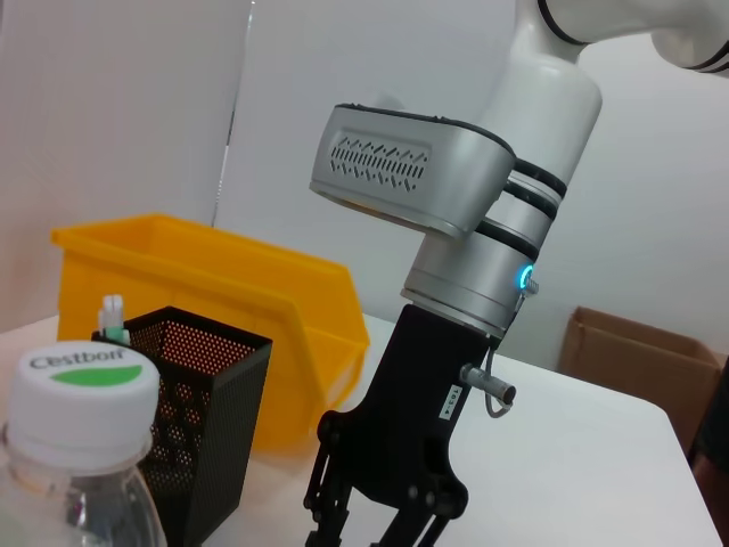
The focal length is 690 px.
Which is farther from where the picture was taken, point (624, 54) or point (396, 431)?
point (624, 54)

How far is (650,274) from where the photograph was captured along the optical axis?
2675mm

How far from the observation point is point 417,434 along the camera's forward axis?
30.8cm

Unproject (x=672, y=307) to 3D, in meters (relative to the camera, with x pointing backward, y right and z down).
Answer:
(-2.684, 1.208, 0.117)

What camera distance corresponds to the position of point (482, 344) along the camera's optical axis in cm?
30.7

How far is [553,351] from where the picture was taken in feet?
9.217

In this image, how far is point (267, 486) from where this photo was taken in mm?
454

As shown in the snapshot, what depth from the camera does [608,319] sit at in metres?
2.662

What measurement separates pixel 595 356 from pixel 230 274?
6.752ft

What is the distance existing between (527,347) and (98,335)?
2.617 metres

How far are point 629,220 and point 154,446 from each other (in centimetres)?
257.6

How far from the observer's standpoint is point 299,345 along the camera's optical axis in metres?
0.455

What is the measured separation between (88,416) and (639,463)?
58.7 centimetres

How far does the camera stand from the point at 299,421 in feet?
1.554

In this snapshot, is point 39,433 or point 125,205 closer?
point 39,433

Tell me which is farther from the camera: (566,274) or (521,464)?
(566,274)

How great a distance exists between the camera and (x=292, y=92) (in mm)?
869

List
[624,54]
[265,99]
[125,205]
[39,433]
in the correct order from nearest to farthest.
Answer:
[39,433]
[125,205]
[265,99]
[624,54]

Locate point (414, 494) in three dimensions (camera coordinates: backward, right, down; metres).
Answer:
(-0.302, 0.025, 0.094)

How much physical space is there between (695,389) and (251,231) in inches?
77.44

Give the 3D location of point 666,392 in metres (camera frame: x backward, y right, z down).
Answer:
(-2.375, 1.049, 0.394)

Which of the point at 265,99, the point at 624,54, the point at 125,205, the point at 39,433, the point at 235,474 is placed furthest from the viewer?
the point at 624,54

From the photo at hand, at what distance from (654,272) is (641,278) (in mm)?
49
